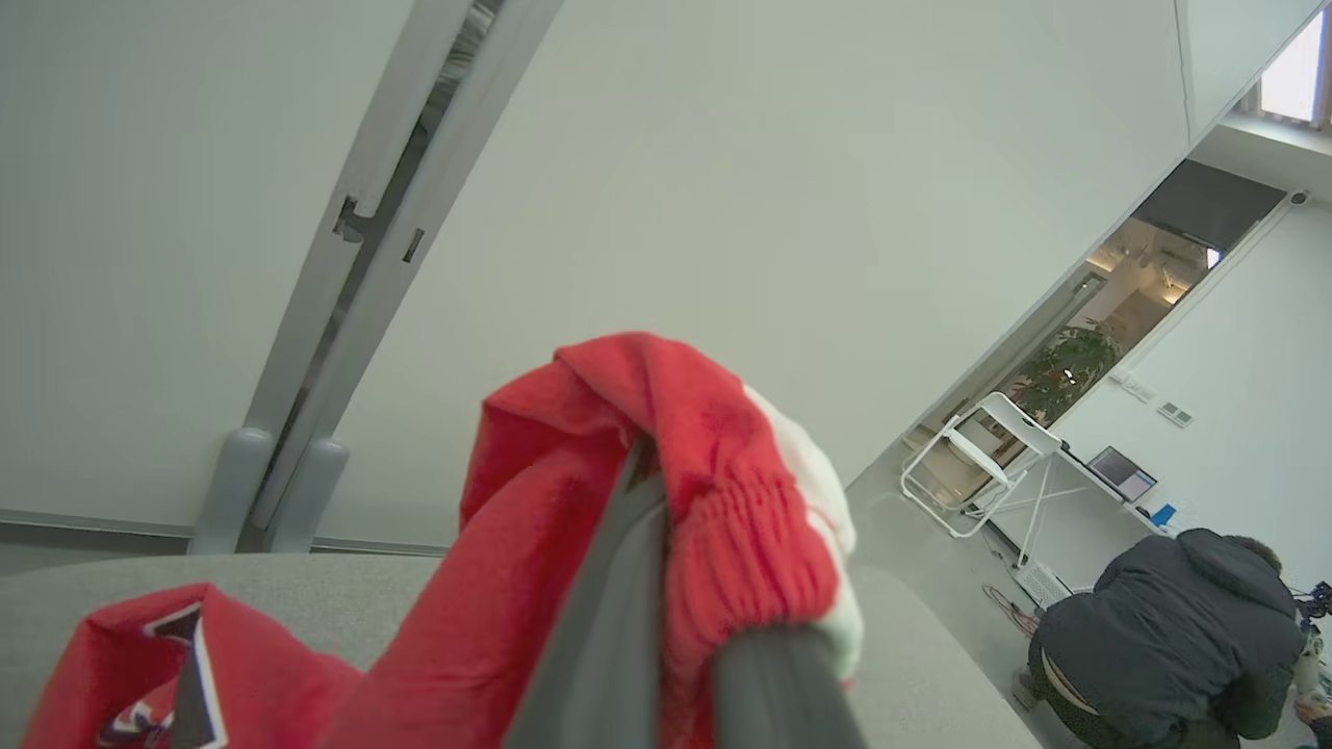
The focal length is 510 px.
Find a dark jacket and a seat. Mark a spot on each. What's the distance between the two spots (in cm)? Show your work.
Dark jacket: pixel (1177, 646), depth ≈ 113.5 cm
Seat: pixel (996, 407), depth ≈ 282.2 cm
Difference in the image plane ≈ 78.3 cm
Depth difference = 282.2 - 113.5 = 168.7 cm
Distance = √(difference in the image plane² + depth difference²) = √(78.3² + 168.7²) = 186.0 cm
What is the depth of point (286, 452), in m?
0.52
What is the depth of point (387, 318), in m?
0.49
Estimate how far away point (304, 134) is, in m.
0.37
